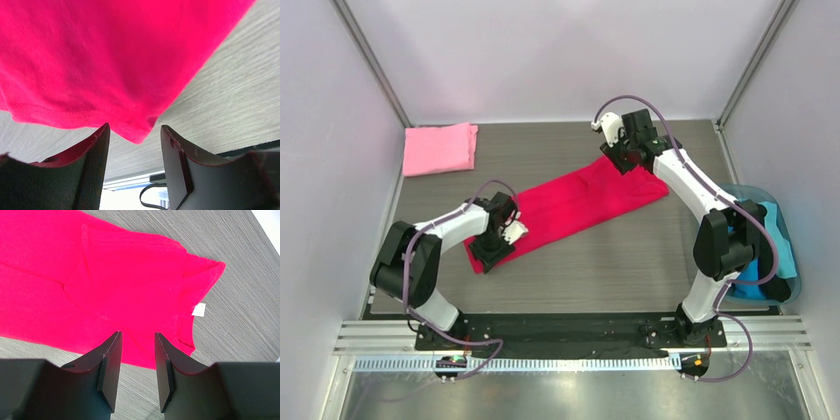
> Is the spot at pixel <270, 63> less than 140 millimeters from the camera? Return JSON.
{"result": true}
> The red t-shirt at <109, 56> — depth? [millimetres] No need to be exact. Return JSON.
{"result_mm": 99}
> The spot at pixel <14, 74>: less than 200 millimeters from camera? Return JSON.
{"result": true}
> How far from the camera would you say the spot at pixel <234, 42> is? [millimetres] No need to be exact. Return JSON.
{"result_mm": 87}
